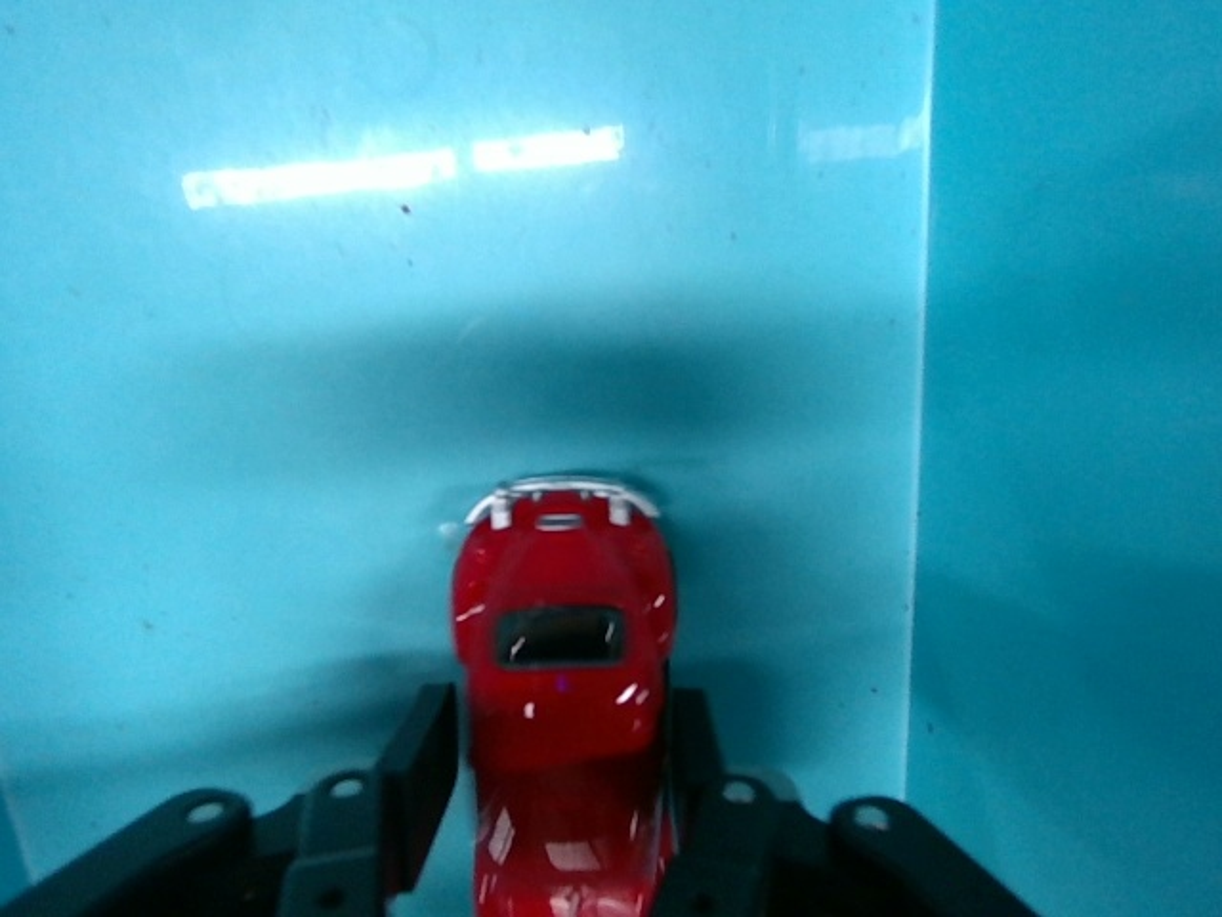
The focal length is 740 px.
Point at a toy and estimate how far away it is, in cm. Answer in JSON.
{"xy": [562, 574], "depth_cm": 14.4}
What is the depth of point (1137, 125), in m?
0.11
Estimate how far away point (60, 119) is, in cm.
13.8
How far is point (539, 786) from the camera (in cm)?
13.6
